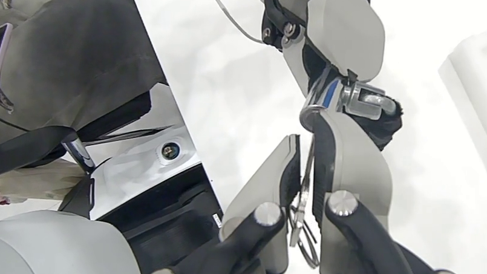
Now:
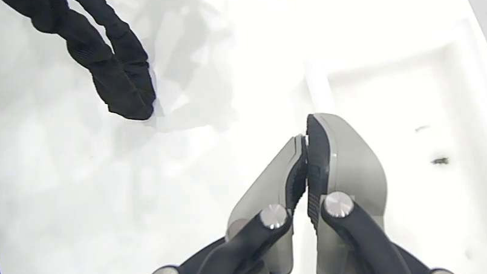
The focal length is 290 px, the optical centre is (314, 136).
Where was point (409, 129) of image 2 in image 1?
out of view
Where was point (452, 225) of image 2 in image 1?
out of view
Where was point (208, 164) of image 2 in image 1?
hidden
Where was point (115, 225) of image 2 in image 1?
hidden
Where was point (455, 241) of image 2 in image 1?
out of view
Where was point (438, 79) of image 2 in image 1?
out of view
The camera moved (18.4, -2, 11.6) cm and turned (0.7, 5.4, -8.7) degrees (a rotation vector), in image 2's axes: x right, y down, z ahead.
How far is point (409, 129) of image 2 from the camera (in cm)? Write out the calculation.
Match in image 1: out of view, so can't triangulate
Depth ~ 29.0 cm
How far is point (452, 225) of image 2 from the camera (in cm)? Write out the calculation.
Match in image 1: out of view, so can't triangulate
Depth ~ 27.7 cm
